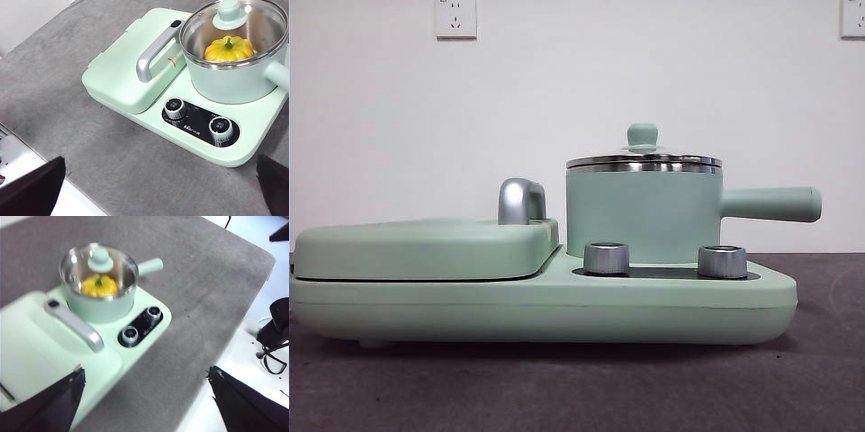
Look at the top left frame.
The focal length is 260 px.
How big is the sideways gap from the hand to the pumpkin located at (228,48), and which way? right by 10.9 centimeters
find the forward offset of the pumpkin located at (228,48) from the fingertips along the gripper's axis 31.9 centimeters
